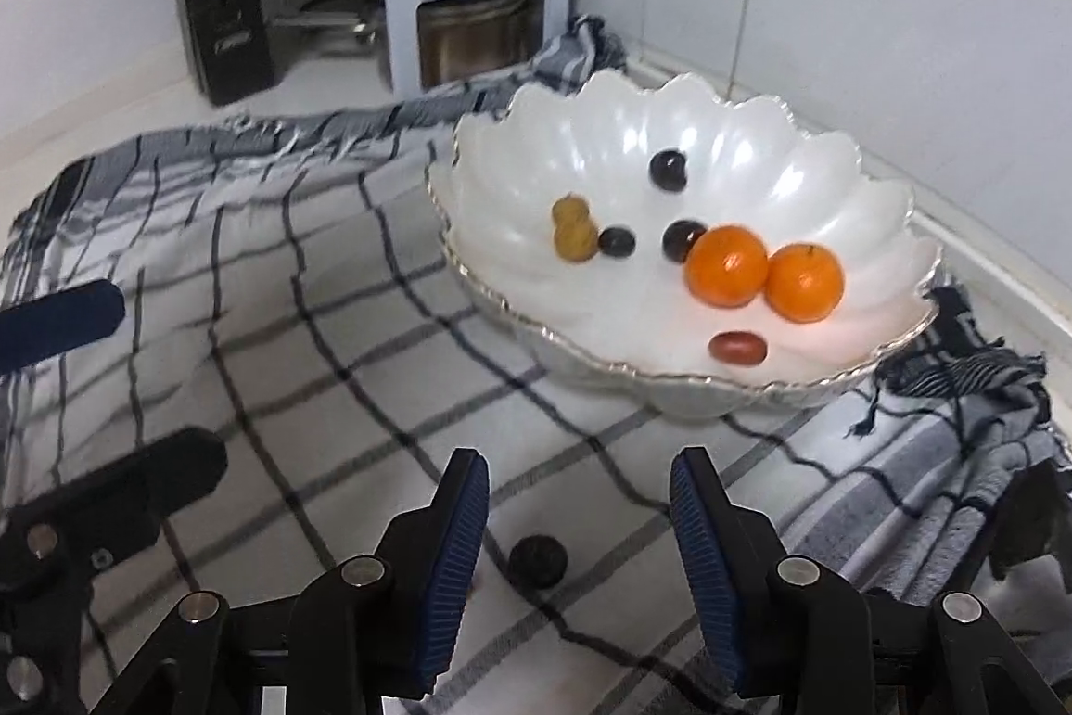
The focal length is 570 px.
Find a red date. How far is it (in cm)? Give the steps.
Pixel: (738, 349)
Edge pixels: (708, 349), (767, 349)
Span in the image = 767 - 708 = 59 px
Real span: about 3.0 cm
Distance = focal length * real span / span in the image = 570 * 3.0 / 59 = 29.0 cm
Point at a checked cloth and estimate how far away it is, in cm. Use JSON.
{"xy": [312, 339], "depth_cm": 28.6}
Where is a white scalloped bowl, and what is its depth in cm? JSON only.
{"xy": [877, 210], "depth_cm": 32.2}
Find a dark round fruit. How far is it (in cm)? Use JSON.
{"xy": [539, 562], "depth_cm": 20.2}
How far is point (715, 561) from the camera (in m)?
0.08
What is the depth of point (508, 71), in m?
0.50
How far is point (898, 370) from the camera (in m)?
0.28
